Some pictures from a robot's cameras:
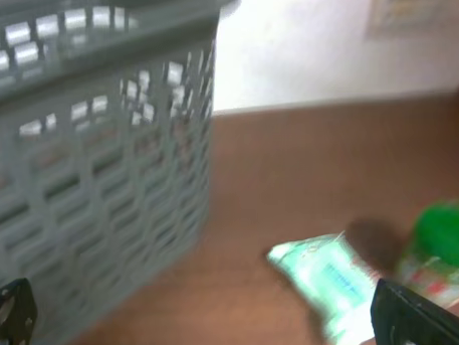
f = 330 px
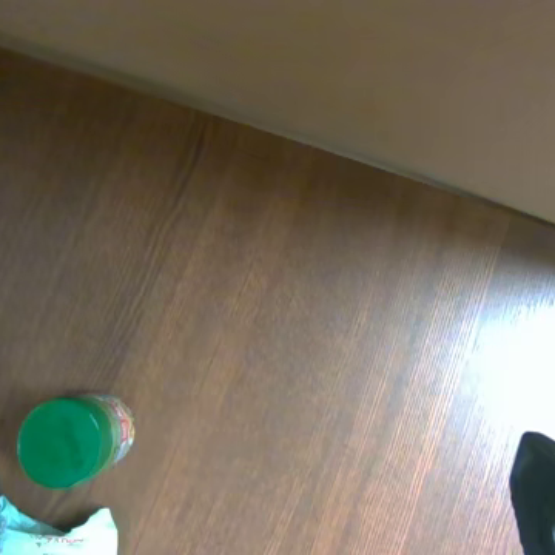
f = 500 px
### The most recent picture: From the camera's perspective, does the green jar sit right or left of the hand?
left

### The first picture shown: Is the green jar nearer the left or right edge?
right

